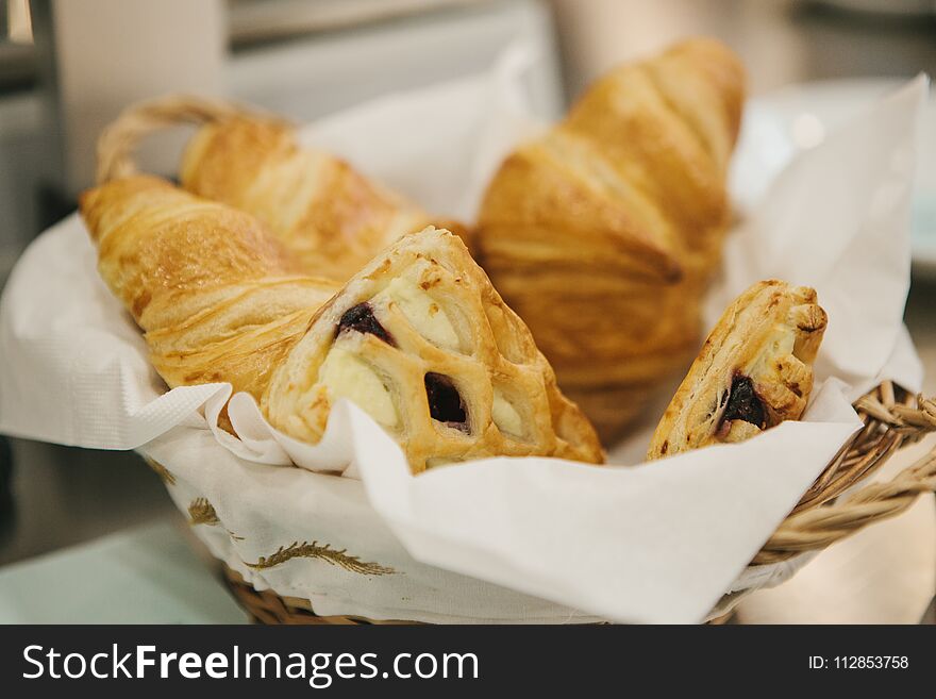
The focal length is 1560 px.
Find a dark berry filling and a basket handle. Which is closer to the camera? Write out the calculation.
Dark berry filling: at (364, 322), depth: about 42.8 cm
Basket handle: at (155, 120), depth: about 59.8 cm
Comparison: 42.8 < 59.8
Closer to the camera: dark berry filling
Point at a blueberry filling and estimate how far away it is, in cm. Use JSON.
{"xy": [446, 401], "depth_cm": 44.8}
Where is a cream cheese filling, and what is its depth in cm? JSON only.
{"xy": [358, 385], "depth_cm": 42.9}
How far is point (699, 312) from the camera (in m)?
0.62
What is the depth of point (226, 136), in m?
0.60
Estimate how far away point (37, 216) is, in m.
0.65
